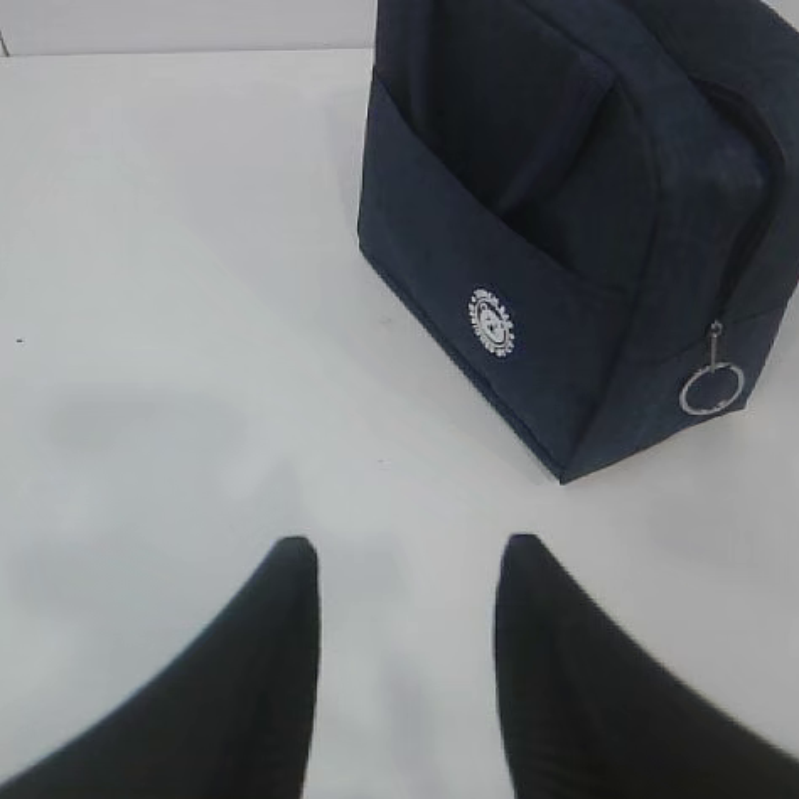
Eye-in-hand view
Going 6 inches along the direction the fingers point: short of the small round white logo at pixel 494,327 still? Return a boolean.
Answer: True
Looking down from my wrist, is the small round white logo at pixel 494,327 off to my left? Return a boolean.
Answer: False
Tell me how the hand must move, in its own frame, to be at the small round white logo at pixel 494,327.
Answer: Right 4.4 centimeters, down 4.5 centimeters, forward 27.0 centimeters.
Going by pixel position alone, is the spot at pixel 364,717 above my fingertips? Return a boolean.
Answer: False.
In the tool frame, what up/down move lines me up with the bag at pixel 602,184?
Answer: Up 3.0 centimeters.
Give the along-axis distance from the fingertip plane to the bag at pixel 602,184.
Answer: 20.7 centimeters.
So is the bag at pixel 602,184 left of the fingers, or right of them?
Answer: Right.
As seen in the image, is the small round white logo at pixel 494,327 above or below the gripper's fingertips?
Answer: Above.
